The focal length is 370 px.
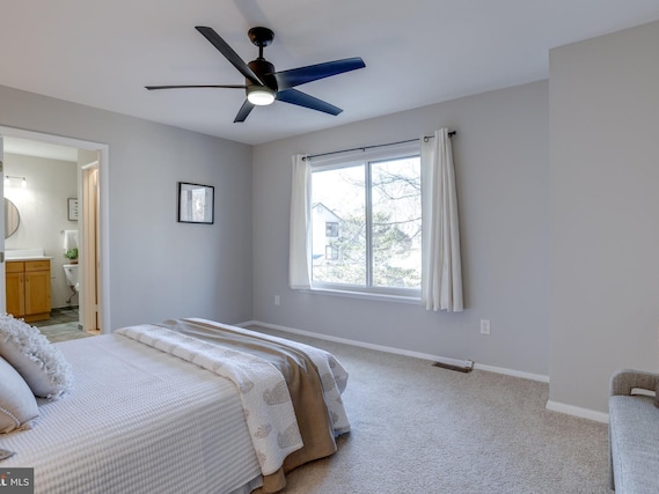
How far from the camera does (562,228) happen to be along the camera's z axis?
246 cm

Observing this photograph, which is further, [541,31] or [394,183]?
[394,183]

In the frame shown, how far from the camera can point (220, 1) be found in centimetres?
196

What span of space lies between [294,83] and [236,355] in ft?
5.38

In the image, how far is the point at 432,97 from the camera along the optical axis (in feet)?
11.1

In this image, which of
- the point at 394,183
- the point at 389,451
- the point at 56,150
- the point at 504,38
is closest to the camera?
the point at 389,451

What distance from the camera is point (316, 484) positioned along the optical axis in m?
1.74

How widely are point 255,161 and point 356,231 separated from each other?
1.84 m

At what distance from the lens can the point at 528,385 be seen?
2932mm

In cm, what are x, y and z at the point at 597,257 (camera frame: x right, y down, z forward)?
(168, 7, 235)

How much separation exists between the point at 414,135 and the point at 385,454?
9.21 feet

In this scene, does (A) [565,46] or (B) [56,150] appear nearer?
(A) [565,46]

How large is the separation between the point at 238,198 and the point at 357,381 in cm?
288

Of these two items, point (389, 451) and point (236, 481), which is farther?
point (389, 451)

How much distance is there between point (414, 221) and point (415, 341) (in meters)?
1.20

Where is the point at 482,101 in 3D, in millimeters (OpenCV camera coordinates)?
(1340, -1282, 3268)

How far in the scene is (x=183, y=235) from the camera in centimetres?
424

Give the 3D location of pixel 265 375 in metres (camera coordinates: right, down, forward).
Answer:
(-0.30, 0.61, 1.75)

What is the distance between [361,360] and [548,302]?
168 centimetres

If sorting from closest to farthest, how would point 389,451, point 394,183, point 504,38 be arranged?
point 389,451, point 504,38, point 394,183

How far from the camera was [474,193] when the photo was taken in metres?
3.33

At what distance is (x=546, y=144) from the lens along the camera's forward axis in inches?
117

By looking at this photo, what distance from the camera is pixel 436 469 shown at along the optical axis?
6.14ft
